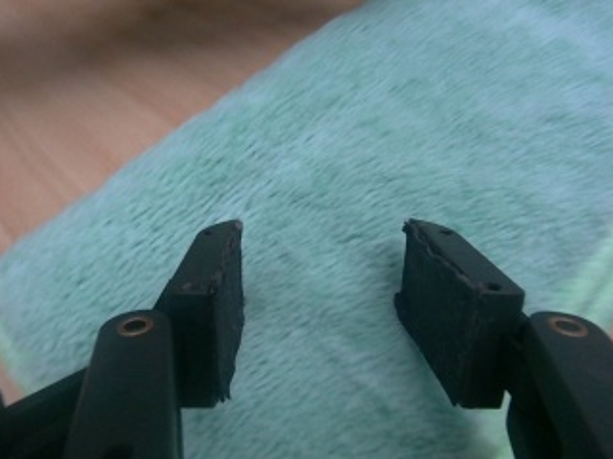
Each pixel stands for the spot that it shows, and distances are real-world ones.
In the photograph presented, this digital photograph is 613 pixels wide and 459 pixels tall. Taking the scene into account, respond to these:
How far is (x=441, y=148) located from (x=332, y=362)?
0.282 ft

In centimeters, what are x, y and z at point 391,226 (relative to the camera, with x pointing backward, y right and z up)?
(-10.5, 2.1, 0.1)

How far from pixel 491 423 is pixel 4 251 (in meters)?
0.141

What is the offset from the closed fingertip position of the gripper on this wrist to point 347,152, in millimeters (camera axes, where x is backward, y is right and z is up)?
(-28, 10, 33)

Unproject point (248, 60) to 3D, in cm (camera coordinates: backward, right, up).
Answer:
(-17.2, -2.4, 7.1)

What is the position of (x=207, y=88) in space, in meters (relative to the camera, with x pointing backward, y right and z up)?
(-0.163, -0.039, 0.056)

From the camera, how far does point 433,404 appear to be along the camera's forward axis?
81 millimetres

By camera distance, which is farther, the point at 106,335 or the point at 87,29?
the point at 87,29

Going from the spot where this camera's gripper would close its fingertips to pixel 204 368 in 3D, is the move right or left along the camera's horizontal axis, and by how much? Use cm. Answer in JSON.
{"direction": "left", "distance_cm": 2.1}

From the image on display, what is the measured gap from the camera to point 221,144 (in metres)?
0.146

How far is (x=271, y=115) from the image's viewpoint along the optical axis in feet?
0.499

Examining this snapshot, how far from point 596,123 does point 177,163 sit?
0.142m

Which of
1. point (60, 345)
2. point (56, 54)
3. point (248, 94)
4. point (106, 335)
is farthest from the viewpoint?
point (56, 54)

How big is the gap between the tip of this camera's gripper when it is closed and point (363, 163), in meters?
0.035

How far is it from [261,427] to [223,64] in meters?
0.143

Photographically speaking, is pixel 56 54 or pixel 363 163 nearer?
pixel 363 163

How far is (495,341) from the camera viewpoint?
68mm

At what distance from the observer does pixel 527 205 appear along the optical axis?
0.416 feet

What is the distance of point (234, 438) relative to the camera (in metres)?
0.080

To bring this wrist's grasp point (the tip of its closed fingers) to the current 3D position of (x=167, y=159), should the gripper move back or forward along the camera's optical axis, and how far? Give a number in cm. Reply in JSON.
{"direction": "forward", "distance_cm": 3.1}

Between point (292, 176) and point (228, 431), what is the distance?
7.7cm

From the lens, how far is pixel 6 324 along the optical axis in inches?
4.47

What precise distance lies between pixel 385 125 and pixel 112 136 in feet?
0.329

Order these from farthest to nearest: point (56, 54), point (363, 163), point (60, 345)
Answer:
point (56, 54), point (363, 163), point (60, 345)

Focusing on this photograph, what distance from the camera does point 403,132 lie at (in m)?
0.145

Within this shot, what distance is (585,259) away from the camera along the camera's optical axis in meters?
0.118

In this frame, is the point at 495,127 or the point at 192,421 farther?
the point at 495,127
